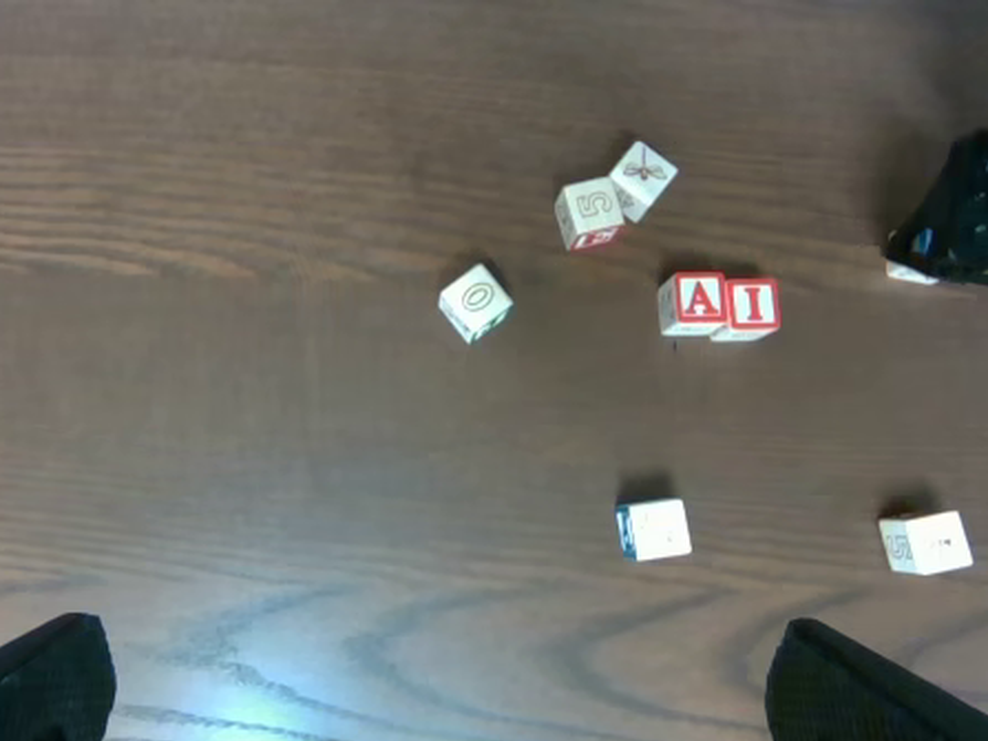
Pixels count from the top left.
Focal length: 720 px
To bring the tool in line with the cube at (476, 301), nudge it right.
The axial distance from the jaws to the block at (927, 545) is 249 millimetres.
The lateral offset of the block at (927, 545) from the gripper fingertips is 273 millimetres right.
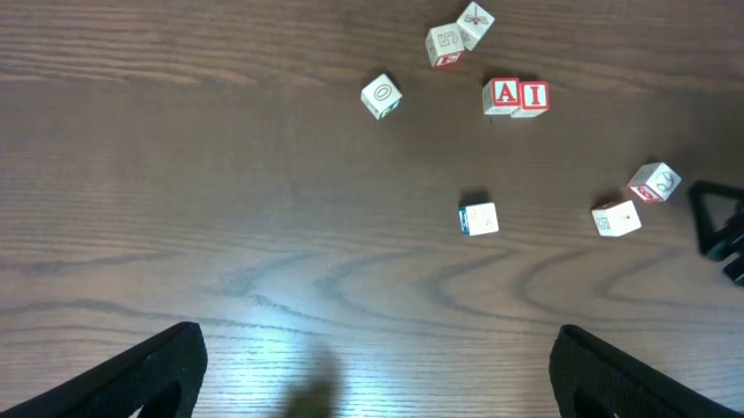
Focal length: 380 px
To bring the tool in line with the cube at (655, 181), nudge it right.
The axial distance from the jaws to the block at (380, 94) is 323 millimetres.
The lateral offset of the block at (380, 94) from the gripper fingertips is 6 millimetres right.
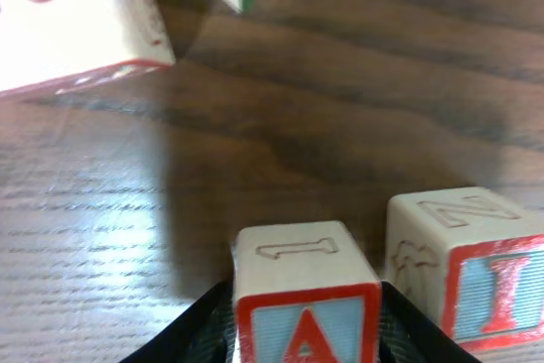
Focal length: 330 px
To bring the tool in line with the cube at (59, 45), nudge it left.
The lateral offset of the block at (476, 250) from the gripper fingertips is 38 millimetres right.
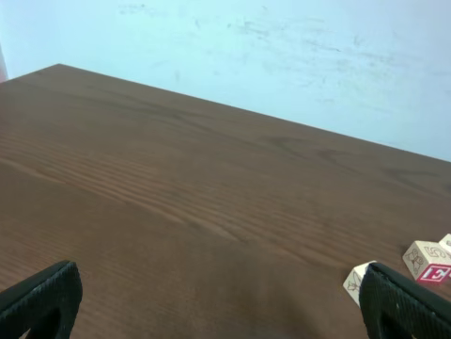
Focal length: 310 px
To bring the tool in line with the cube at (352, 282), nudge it right.
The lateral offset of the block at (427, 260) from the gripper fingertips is 212 millimetres right.
